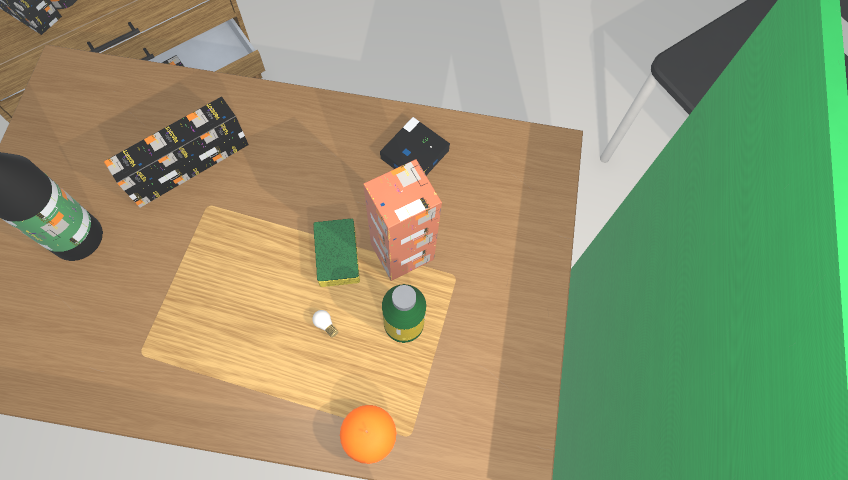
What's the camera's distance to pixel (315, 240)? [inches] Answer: The camera is 36.9 inches from pixel (315, 240).
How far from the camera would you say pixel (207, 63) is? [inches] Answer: Looks like 69.8 inches.
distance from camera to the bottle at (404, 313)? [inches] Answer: About 32.1 inches from the camera.
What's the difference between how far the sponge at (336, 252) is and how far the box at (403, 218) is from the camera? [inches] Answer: Close to 6.6 inches.
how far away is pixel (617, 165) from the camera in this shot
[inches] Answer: Close to 76.2 inches.
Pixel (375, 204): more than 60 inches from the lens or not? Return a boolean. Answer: false
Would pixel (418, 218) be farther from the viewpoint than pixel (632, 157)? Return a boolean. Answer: false
